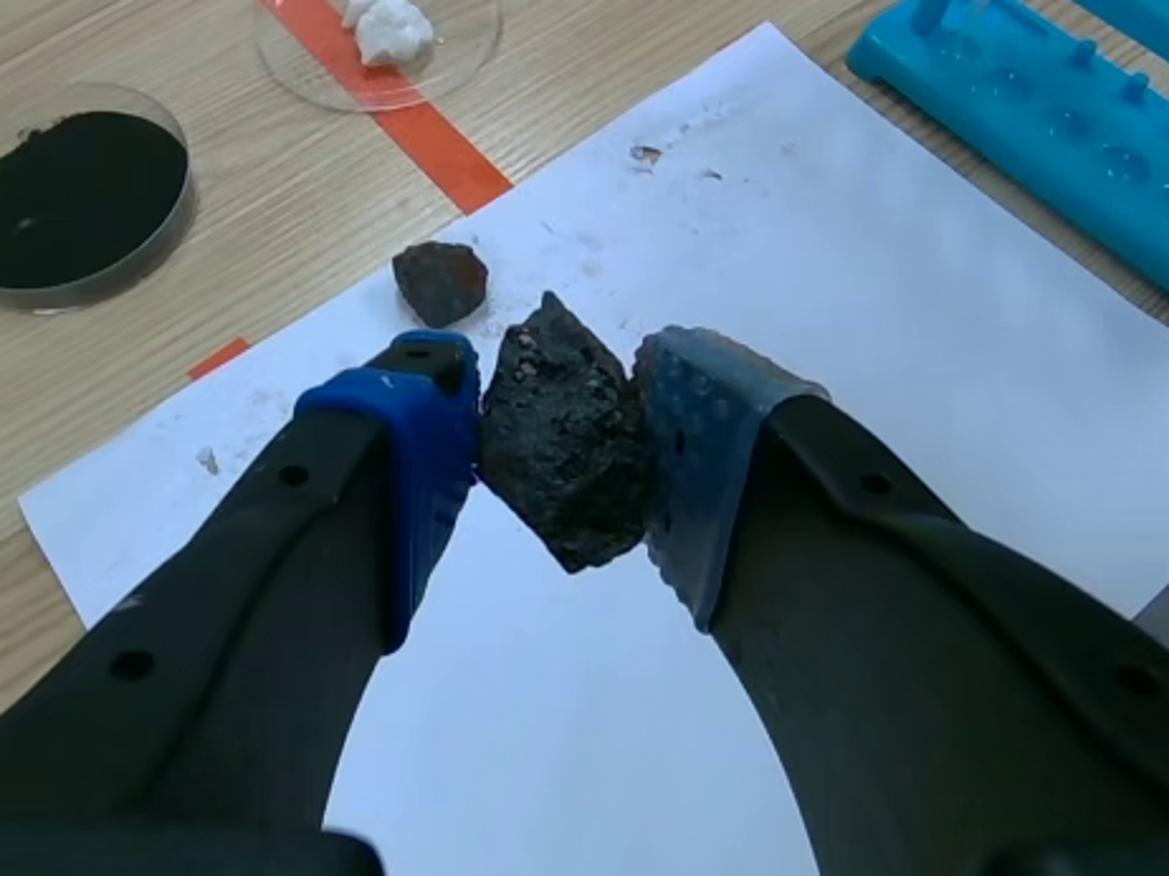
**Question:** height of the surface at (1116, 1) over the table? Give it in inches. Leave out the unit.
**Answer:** 2.8

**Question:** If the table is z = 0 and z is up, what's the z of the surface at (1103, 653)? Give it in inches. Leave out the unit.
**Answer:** 7.1

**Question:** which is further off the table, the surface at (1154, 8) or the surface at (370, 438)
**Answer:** surface at (370, 438)

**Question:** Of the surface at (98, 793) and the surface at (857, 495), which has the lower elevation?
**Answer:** surface at (857, 495)

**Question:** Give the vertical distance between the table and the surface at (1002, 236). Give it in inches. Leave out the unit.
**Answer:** 0.0

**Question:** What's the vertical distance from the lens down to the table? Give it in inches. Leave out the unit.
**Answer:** 10.2

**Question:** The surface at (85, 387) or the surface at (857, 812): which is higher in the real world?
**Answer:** surface at (857, 812)

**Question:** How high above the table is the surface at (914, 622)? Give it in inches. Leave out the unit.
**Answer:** 6.7

